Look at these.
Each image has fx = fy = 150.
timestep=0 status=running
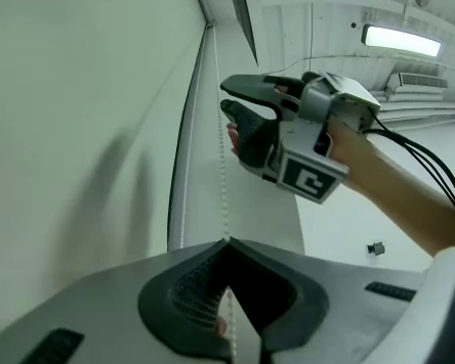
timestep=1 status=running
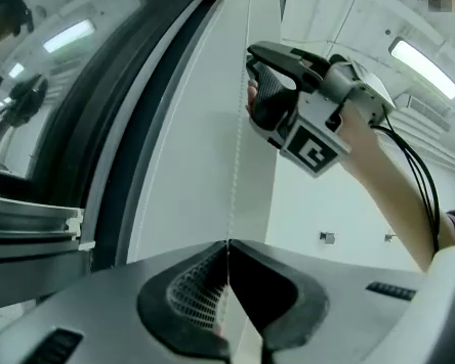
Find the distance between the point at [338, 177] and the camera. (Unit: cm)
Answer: Around 194.6 centimeters.
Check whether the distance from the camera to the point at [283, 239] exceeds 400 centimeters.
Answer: No.
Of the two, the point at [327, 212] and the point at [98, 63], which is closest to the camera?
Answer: The point at [98, 63].
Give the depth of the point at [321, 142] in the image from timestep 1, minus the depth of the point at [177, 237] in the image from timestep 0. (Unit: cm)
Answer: -15.8 centimeters.
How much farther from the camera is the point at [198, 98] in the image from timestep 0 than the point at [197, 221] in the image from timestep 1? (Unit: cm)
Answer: 14.0 centimeters.
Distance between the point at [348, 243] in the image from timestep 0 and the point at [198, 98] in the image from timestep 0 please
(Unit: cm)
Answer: Around 203.6 centimeters.
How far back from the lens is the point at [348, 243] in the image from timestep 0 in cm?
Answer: Around 145.5 centimeters.
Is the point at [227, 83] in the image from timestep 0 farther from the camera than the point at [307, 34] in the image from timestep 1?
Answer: No.
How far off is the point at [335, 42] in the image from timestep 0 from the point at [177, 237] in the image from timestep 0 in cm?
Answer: Around 224.3 centimeters.
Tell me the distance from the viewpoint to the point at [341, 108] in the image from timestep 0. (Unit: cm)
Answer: Around 13.8 centimeters.
